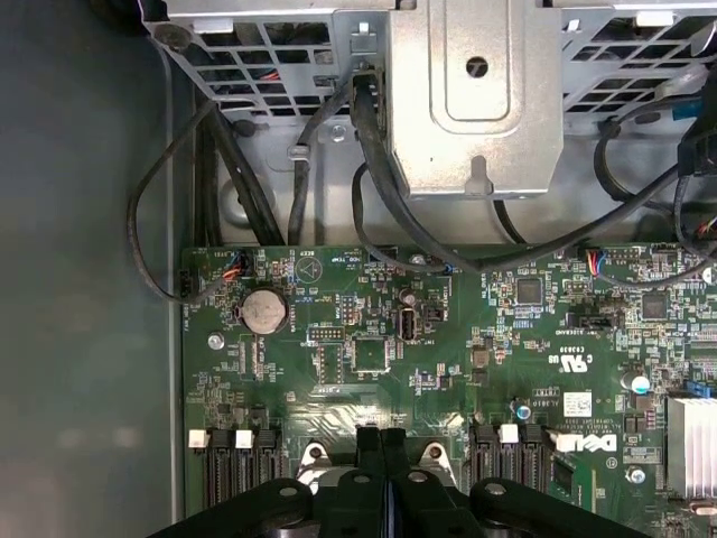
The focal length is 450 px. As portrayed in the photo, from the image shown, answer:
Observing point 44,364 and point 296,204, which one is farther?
point 296,204

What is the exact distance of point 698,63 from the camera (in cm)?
16.0

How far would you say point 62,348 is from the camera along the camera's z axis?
0.428 ft

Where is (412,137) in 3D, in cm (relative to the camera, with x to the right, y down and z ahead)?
(1.6, -3.8, 12.5)

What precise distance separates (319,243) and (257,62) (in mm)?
90

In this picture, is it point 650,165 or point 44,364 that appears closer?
point 44,364

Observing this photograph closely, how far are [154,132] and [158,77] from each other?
0.084ft

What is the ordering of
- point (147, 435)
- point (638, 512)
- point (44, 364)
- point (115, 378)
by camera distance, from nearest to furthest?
point (44, 364), point (115, 378), point (147, 435), point (638, 512)

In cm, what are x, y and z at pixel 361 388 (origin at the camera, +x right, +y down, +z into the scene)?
(0.3, 5.3, 20.7)

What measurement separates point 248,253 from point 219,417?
0.257 ft

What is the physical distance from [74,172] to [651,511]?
0.27 meters

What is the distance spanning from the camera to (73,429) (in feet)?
0.44

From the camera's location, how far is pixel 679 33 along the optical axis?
14.1 cm

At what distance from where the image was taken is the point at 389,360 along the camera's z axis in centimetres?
20.7

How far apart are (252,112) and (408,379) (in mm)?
144

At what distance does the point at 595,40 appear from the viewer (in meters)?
0.14

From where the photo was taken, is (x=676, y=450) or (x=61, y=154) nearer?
(x=61, y=154)

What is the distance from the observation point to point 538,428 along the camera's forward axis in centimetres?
18.7

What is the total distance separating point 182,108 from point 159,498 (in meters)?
0.17

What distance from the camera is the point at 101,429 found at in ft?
0.49

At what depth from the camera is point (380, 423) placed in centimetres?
20.7

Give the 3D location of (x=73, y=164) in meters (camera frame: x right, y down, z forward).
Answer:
(-0.088, -0.034, 0.136)

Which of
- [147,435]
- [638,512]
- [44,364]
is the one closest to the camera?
[44,364]
